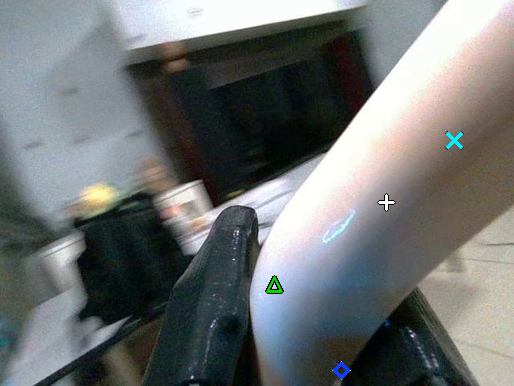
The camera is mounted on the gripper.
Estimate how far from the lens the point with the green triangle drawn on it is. 6.0 cm
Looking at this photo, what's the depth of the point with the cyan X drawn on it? 6.0 cm
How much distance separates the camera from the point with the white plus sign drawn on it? 6.4 cm
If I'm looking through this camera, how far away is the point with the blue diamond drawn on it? 6.1 cm
